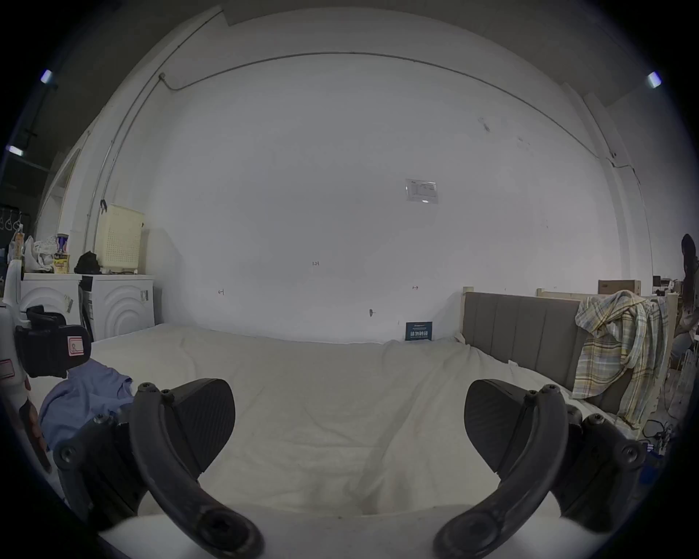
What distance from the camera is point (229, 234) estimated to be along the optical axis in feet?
3.977

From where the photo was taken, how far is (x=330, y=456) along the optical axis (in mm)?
316

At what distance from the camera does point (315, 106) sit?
1228 mm

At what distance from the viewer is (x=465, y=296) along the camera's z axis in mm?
1141

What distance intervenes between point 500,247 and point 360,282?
3.505 ft

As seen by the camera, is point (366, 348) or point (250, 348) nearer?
point (250, 348)

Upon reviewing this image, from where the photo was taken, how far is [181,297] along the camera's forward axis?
119.8 cm

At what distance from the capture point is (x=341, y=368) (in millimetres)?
779

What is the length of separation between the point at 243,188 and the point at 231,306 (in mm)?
803

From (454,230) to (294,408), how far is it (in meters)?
1.321

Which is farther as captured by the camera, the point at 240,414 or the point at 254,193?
the point at 254,193

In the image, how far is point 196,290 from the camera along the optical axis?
120.2 centimetres

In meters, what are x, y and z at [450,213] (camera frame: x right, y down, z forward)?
(0.682, -0.446, 1.240)

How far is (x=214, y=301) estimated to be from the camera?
3.945ft

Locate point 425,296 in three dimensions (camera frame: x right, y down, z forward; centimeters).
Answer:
(47.5, 10.6, 122.8)

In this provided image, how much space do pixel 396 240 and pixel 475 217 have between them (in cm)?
63.2

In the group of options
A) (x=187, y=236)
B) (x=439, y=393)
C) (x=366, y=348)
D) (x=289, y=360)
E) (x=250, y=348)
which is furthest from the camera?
(x=187, y=236)

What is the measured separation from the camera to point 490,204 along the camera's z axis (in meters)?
1.247

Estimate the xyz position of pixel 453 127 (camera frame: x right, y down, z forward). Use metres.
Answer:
(0.847, -1.237, 1.247)

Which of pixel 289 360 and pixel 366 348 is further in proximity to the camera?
pixel 366 348

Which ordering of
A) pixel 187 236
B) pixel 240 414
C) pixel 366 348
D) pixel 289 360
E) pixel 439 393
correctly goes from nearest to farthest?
pixel 240 414 → pixel 439 393 → pixel 289 360 → pixel 366 348 → pixel 187 236

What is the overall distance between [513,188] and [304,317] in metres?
1.902

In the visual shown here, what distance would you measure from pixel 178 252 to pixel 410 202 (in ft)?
5.579
